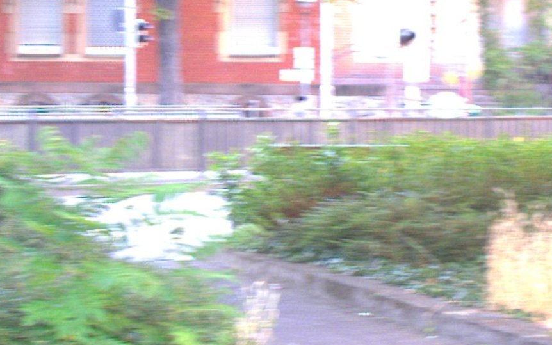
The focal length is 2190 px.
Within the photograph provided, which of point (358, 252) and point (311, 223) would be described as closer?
point (358, 252)

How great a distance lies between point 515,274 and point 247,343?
3.37 m

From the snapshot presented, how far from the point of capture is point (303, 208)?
51.7 feet

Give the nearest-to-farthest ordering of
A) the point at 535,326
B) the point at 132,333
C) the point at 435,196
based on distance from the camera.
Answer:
the point at 132,333 < the point at 535,326 < the point at 435,196

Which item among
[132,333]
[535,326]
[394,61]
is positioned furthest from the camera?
[394,61]

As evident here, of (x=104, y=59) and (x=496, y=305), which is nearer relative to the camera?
(x=496, y=305)

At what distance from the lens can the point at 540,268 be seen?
1210cm

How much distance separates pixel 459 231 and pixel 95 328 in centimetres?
609

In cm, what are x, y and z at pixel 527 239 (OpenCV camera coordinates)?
(142, 37, 1255)

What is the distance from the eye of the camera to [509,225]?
1495 cm

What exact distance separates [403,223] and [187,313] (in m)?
5.62

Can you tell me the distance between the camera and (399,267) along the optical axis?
14205 millimetres

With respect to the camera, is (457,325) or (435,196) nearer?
(457,325)

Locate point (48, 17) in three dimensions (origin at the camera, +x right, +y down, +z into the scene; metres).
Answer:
(-6.65, -4.50, 63.85)

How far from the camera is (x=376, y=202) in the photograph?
52.9 feet

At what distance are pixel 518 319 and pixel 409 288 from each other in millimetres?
1393

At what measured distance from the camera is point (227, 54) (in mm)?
62264

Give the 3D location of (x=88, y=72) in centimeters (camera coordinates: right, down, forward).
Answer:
(-543, -288, 6350)

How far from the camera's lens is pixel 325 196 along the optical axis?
15.7 m

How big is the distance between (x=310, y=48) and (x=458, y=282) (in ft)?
158

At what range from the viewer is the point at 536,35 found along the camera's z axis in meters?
66.4

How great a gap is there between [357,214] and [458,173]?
130 cm

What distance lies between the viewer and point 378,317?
13184 mm
